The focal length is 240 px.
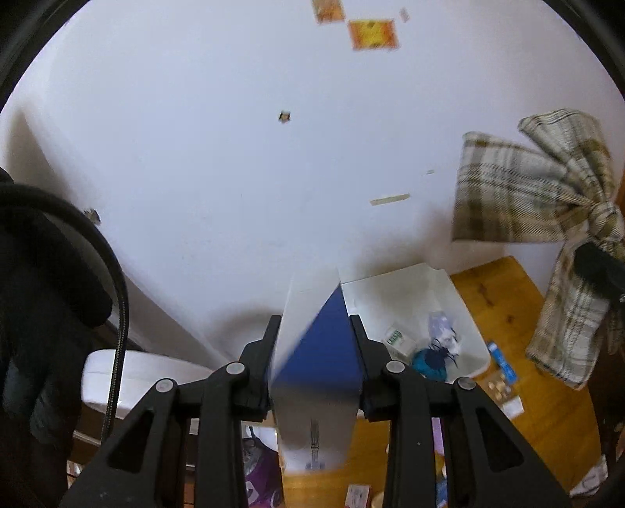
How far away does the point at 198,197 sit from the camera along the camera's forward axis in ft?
1.104

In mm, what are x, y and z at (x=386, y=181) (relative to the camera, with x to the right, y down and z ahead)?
(119, -126, 355)

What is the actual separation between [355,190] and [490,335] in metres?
0.390

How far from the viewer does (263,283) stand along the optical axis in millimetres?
457

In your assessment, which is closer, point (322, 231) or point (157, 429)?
point (157, 429)

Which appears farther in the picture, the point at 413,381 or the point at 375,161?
the point at 375,161

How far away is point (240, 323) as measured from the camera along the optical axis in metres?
0.489

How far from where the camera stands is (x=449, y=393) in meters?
0.069

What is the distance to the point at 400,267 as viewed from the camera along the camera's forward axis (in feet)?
1.577

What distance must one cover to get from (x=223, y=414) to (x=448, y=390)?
7.9cm

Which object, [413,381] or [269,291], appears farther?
[269,291]

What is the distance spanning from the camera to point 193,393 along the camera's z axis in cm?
6.9

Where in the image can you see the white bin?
[469, 312]

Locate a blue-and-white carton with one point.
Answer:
(317, 351)

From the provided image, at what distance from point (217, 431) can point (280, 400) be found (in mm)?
27

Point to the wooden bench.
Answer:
[546, 370]

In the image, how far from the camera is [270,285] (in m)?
0.463

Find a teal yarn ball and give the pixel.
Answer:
(429,361)

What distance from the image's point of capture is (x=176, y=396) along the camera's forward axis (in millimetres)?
64

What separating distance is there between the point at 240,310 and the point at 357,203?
30.9 centimetres

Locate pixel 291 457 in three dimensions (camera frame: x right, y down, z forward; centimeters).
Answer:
(-1.0, 9.9, 9.1)
